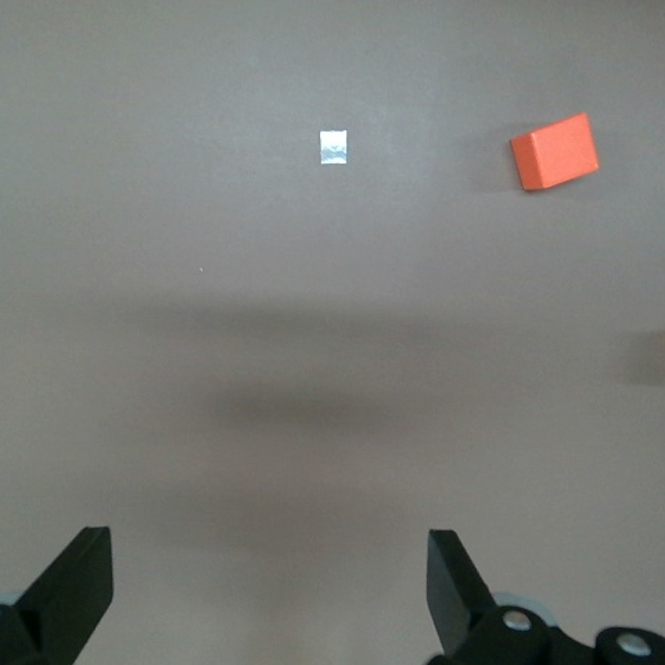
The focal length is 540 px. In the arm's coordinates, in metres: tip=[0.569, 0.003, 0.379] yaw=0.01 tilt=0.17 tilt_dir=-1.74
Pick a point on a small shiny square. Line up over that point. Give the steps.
Small shiny square: at (333, 142)
Going straight down, the gripper lands at: (306, 302)
Error right in the image ≈ 0.028 m
Error up in the image ≈ 0.152 m
Image right, in the arm's axes = (cos(yaw), sin(yaw)) = (cos(0.01), sin(0.01)) = (1.000, 0.010)
Image up, in the arm's axes = (-sin(yaw), cos(yaw)) = (-0.010, 1.000)
Move = error right · image right + error up · image up = 0.028 · (1.000, 0.010) + 0.152 · (-0.010, 1.000) = (0.026, 0.152) m
Target = tip + move = (0.569, 0.003) + (0.026, 0.152) = (0.595, 0.155) m
Length of the move = √(0.026² + 0.152²) = 0.154 m
Lined up before the move (within 0.02 m)? 0.154 ≥ 0.02, so no
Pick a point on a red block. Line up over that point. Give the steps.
Red block: at (557, 153)
Going straight down, the gripper lands at: (306, 302)
Error right in the image ≈ 0.216 m
Error up in the image ≈ 0.136 m
Image right, in the arm's axes = (cos(yaw), sin(yaw)) = (cos(0.01), sin(0.01)) = (1.000, 0.010)
Image up, in the arm's axes = (-sin(yaw), cos(yaw)) = (-0.010, 1.000)
Move = error right · image right + error up · image up = 0.216 · (1.000, 0.010) + 0.136 · (-0.010, 1.000) = (0.215, 0.138) m
Target = tip + move = (0.569, 0.003) + (0.215, 0.138) = (0.784, 0.141) m
Length of the move = √(0.215² + 0.138²) = 0.255 m
Lined up before the move (within 0.02 m)? 0.255 ≥ 0.02, so no
